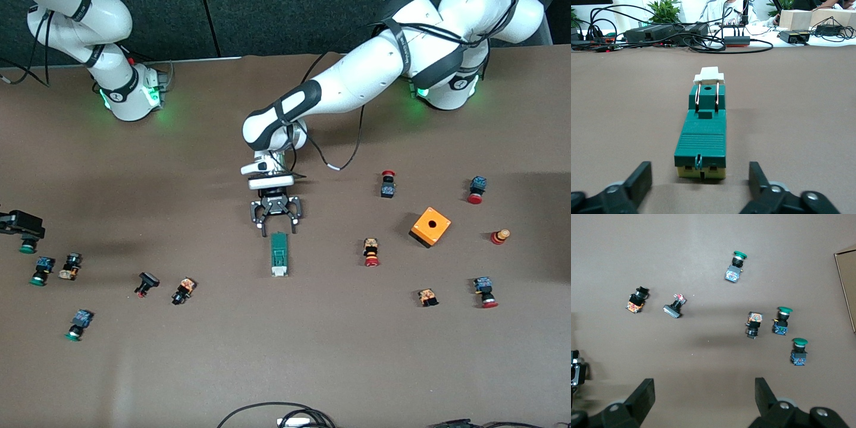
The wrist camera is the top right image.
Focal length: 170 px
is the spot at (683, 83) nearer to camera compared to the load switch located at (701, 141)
no
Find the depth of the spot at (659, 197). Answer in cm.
14.3cm, roughly.
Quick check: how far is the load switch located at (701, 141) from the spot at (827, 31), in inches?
approx 33.8in
